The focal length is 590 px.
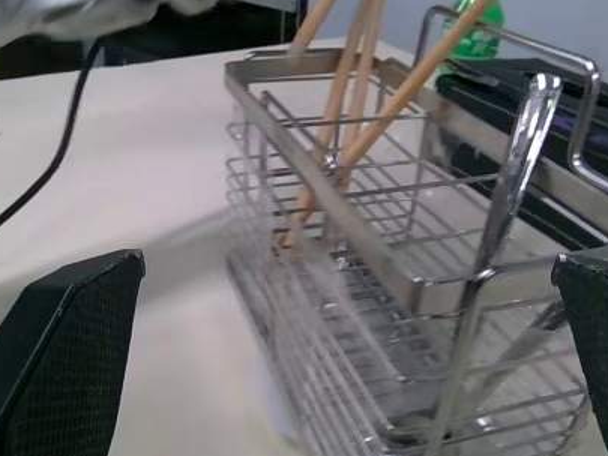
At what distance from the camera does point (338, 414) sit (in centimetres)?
24.0

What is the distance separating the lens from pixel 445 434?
190 mm

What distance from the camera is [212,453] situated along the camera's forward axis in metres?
0.27

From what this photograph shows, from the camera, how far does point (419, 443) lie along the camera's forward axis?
0.631 ft

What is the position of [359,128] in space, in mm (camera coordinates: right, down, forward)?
(29, -53, 322)

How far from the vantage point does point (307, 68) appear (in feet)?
0.98

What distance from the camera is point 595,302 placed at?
3.63 inches

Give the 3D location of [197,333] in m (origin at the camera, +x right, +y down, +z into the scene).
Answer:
(-0.062, 0.062, 0.341)

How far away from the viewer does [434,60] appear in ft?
0.79

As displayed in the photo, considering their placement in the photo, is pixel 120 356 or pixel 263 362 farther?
pixel 263 362

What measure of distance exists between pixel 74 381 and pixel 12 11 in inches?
10.12

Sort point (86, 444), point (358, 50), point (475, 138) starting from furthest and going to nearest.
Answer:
point (358, 50)
point (475, 138)
point (86, 444)

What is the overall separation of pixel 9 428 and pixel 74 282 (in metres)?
0.02

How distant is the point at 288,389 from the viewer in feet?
0.96

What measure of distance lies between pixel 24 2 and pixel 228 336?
205 millimetres

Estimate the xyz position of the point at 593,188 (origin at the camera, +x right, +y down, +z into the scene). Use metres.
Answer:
(0.089, -0.012, 0.189)

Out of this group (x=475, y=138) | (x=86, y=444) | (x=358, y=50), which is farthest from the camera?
(x=358, y=50)

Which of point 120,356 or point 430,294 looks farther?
point 430,294

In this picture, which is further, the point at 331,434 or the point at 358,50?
the point at 358,50

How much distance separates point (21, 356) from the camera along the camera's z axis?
62mm

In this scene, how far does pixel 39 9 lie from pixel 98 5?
27 millimetres

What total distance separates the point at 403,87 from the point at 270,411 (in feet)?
0.55
